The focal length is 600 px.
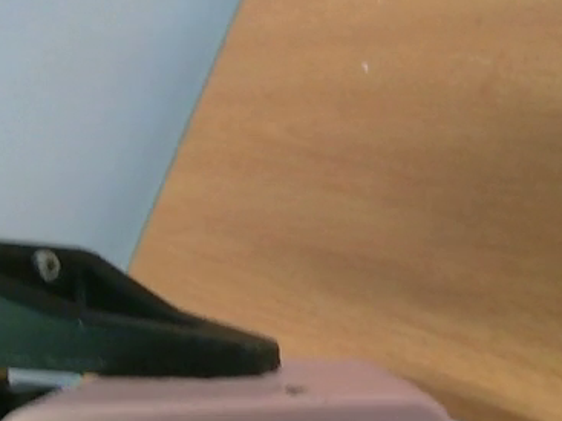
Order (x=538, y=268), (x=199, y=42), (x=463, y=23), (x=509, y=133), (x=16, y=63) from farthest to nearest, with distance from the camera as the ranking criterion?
(x=199, y=42), (x=16, y=63), (x=463, y=23), (x=509, y=133), (x=538, y=268)

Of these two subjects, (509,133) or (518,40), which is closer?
(509,133)

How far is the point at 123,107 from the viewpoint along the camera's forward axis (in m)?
0.63

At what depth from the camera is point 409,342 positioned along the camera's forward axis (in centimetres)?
34.6

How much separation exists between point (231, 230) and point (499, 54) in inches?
9.51

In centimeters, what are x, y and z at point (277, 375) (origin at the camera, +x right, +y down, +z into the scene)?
(0.0, 2.8, 10.1)

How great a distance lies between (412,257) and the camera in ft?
1.21

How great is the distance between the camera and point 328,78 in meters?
0.49

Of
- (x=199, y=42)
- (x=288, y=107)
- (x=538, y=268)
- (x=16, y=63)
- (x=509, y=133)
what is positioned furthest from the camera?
(x=199, y=42)

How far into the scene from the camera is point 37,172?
582 millimetres

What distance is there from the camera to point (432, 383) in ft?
1.07

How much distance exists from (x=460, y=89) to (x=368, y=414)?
1.163 feet

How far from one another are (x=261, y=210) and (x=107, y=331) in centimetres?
38.1

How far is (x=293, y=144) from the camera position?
48.8 cm

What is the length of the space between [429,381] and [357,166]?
167 millimetres

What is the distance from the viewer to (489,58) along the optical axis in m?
0.39

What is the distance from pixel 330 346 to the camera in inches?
15.10

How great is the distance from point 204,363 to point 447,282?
0.27 metres

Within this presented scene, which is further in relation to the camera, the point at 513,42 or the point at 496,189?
the point at 513,42

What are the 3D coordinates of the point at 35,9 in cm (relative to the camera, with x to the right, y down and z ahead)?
(-21.7, -17.8, 56.6)

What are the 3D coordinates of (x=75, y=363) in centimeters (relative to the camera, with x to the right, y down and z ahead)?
(-3.5, 2.6, 10.2)

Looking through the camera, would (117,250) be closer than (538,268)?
No

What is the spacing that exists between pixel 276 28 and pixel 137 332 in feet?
1.65
